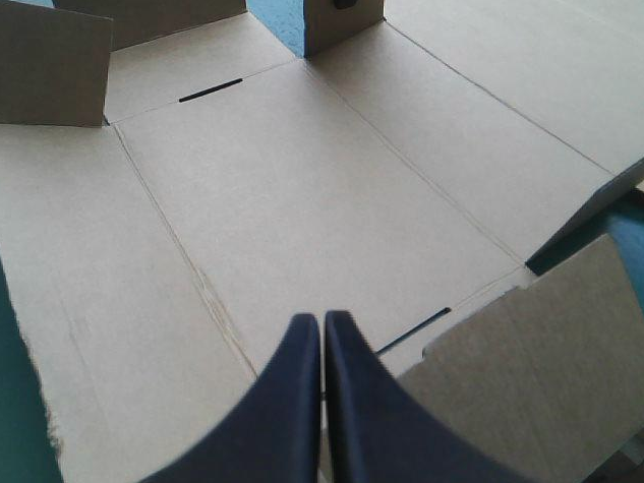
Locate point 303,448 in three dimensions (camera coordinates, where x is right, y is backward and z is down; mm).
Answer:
(-2, -68, 27)

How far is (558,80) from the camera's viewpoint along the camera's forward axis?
1.410 feet

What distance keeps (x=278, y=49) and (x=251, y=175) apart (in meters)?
0.17

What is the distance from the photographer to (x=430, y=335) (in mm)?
295

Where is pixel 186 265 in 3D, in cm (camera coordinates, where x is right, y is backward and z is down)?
(-8.8, -32.8, 1.6)

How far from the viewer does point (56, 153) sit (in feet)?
1.29

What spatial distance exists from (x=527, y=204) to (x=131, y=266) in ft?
0.89

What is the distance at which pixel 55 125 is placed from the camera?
1.356 ft

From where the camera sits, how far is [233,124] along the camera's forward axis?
16.09 inches

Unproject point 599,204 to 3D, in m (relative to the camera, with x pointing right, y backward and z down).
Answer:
(0.182, -0.334, -0.024)

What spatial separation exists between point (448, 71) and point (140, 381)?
0.35 metres

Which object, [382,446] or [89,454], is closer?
[382,446]

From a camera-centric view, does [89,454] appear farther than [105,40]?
No

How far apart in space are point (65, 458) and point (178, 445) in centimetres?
5.7

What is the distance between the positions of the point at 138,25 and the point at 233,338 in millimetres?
332

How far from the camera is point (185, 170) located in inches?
14.95

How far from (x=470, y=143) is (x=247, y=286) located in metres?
0.20

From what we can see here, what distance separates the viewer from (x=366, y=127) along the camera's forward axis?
402 millimetres

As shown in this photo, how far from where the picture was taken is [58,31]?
36.1cm

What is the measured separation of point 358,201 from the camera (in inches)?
14.04

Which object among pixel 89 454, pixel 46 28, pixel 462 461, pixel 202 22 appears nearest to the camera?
pixel 462 461

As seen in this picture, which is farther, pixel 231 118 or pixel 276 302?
pixel 231 118

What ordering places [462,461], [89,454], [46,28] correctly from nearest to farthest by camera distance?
1. [462,461]
2. [89,454]
3. [46,28]
